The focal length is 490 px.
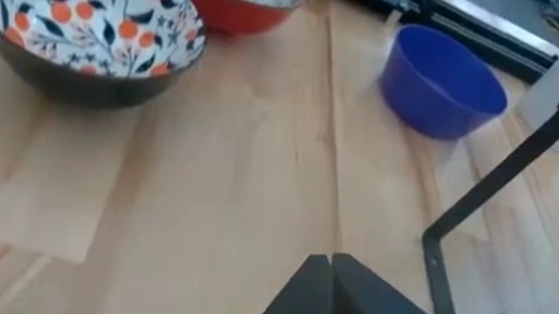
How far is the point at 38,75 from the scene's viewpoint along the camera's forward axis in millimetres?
243

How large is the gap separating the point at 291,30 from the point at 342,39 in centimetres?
5.9

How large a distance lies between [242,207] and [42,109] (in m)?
0.13

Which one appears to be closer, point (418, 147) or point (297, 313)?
point (297, 313)

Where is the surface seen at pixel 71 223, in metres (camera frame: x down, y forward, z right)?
(0.033, 0.239, -0.102)

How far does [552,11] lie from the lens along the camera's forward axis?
423.7cm

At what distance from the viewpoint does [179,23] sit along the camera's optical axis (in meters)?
0.31

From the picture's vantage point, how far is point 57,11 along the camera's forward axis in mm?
304

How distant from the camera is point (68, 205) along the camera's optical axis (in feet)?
0.80

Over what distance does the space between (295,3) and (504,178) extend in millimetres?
202

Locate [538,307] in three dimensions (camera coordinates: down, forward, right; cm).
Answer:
(11.0, 34.3, 19.0)

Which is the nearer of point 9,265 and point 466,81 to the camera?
point 9,265

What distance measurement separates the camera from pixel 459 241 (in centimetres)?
35.5

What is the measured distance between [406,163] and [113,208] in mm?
237

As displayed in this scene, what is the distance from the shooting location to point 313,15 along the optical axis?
49.7cm

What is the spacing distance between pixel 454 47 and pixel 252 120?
249 millimetres

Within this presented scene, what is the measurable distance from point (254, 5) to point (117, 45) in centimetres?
10.1

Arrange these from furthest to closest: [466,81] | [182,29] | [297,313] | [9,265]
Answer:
[466,81]
[182,29]
[9,265]
[297,313]

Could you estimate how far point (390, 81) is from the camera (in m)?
0.43

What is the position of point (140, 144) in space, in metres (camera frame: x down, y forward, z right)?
(-0.007, 0.291, -0.082)

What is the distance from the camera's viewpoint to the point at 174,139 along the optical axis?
30.5 cm

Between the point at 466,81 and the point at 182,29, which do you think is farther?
the point at 466,81

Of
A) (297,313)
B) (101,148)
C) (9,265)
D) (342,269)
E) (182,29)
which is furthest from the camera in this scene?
(182,29)
